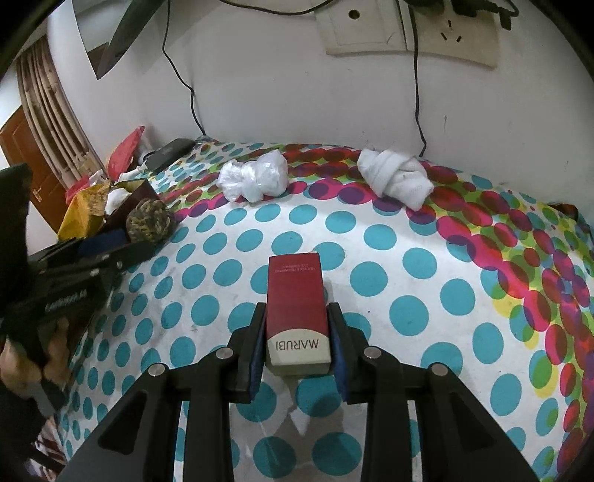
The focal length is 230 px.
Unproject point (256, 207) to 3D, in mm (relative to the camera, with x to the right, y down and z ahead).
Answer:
(-38, -42, 212)

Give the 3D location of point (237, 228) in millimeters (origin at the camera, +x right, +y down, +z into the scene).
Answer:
(-53, -21, 199)

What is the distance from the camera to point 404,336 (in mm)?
107

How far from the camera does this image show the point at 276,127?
0.288m

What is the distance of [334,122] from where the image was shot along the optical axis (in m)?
0.236

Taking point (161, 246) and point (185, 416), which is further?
point (161, 246)

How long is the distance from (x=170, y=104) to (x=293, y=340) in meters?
0.531

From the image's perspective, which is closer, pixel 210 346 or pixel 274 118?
pixel 210 346

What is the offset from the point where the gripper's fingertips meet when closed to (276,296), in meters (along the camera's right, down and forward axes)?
(-0.011, -0.015, -0.022)

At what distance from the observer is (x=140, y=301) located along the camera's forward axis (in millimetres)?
174

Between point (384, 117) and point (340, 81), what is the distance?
0.060m

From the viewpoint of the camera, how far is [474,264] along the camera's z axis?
0.117 m

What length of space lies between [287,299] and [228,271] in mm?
80

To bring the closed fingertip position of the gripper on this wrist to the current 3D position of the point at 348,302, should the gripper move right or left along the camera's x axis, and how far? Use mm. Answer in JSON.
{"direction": "right", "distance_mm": 29}

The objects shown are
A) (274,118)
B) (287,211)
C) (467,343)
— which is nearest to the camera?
(467,343)

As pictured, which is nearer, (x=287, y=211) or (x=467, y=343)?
(x=467, y=343)

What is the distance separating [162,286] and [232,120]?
0.286 meters

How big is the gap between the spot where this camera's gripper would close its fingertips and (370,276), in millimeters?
50

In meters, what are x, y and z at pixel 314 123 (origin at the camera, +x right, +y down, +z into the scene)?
(0.023, -0.159, 0.251)

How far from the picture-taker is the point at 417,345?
101 mm

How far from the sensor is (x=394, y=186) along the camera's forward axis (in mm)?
157

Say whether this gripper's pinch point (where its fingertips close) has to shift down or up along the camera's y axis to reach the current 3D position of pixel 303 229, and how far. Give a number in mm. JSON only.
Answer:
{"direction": "up", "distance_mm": 54}

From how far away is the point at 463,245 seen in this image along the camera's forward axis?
12.8 centimetres

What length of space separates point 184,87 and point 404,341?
488 mm

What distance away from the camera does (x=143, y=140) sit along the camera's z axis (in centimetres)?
56.7

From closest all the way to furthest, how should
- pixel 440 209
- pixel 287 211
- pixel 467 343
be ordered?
pixel 467 343
pixel 440 209
pixel 287 211

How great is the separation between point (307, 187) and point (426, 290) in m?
0.142
